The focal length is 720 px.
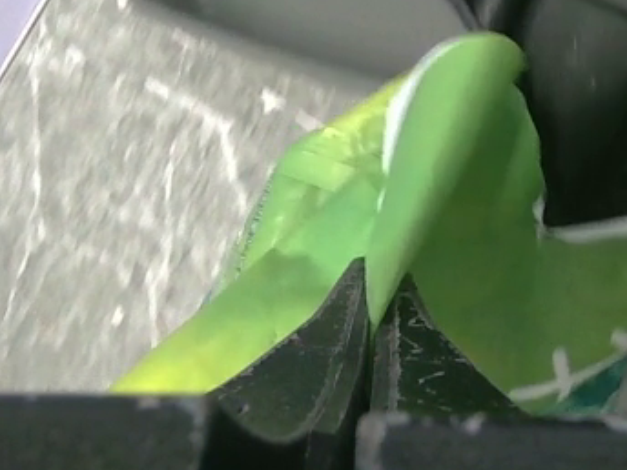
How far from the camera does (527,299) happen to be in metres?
0.165

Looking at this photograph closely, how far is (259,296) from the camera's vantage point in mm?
170

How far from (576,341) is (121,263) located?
39.6cm

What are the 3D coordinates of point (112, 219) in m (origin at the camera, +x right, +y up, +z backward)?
(-0.141, 0.012, -0.529)

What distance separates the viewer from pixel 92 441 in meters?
0.036

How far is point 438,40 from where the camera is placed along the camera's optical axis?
398 mm

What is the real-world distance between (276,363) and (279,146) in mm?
365

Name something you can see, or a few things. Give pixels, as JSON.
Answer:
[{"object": "bag", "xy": [443, 206]}]

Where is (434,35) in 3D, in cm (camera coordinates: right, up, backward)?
(7.0, 11.5, -40.0)

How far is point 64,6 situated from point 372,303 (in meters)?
0.591

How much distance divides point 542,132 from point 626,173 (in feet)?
0.075

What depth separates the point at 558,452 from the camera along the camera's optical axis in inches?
1.28

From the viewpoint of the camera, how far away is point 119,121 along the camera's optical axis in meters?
0.550

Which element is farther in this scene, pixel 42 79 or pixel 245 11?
pixel 42 79

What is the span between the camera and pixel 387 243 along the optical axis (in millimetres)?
129

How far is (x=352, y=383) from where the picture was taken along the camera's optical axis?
8.7 centimetres

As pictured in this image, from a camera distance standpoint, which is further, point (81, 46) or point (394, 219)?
point (81, 46)
